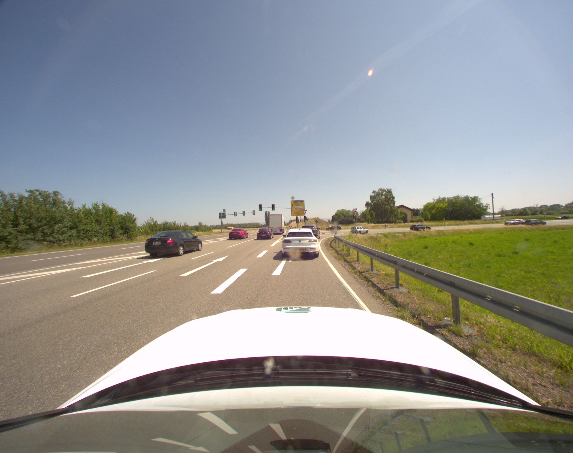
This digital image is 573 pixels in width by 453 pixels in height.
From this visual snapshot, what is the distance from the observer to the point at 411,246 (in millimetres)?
27819

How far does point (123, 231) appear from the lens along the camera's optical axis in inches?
1049

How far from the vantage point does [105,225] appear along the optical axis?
80.2 ft

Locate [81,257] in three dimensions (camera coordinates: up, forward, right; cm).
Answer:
(-187, 1252, -1223)

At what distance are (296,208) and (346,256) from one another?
1244 inches

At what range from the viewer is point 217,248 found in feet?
52.7

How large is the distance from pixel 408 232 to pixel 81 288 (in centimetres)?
4843

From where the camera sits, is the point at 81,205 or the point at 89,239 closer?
the point at 89,239

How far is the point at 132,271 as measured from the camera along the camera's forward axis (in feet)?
25.8

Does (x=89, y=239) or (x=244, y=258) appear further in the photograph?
(x=89, y=239)

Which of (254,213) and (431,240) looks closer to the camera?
(431,240)

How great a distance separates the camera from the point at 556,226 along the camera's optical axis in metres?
42.5

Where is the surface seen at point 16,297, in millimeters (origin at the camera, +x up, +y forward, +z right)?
(-1700, 5099, -6513)

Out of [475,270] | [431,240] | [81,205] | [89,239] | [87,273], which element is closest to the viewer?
[87,273]

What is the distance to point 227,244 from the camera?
19377mm

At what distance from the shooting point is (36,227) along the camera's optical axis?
57.6 ft

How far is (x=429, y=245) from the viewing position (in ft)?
82.7

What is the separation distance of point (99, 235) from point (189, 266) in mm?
22219

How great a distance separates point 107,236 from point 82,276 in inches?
882

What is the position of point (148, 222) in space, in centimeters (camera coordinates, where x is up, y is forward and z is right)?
(52, 3678, -2446)

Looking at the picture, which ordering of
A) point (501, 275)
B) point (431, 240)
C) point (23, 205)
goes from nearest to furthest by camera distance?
point (501, 275) < point (23, 205) < point (431, 240)

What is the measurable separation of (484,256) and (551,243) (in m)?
13.4

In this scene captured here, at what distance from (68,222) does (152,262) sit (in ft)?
61.2
